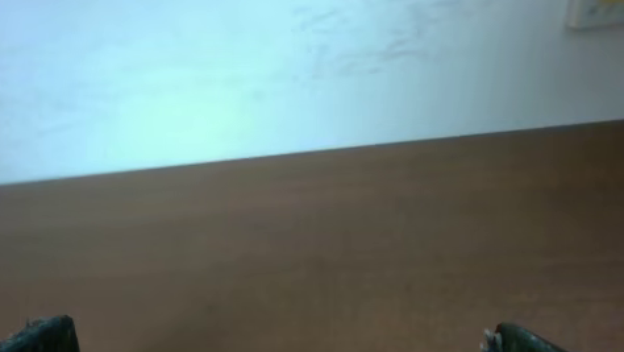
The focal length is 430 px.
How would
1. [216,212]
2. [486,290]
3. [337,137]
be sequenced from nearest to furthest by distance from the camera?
[486,290] → [216,212] → [337,137]

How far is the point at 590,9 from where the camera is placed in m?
0.56

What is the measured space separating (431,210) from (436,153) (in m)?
0.14

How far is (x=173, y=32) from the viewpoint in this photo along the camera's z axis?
57.4 cm

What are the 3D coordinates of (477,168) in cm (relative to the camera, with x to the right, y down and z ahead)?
(21.3, -1.0, 56.7)

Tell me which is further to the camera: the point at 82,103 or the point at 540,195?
the point at 82,103

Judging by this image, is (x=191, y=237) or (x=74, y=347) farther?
(x=191, y=237)

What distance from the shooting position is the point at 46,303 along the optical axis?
1.394 feet

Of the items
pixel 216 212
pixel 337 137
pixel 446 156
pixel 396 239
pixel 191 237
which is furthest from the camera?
pixel 337 137

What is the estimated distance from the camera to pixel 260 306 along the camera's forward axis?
39.2 cm

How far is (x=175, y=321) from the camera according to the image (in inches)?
15.26

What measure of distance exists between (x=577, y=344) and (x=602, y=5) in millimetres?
436

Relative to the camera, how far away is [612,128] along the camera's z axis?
62.0cm

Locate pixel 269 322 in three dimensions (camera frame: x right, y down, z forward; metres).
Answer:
(-0.038, 0.130, 0.376)

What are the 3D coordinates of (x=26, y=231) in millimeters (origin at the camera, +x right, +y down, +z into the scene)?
(-385, 74, 550)

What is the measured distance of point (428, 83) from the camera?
2.015 feet

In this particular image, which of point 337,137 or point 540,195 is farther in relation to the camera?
point 337,137

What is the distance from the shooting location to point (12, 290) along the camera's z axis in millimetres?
447

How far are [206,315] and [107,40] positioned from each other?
413mm

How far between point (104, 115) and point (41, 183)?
17.3 cm

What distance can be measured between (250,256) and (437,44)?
1.232 feet

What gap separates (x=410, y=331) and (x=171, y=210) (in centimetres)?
34.5

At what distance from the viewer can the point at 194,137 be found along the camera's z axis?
0.65 metres
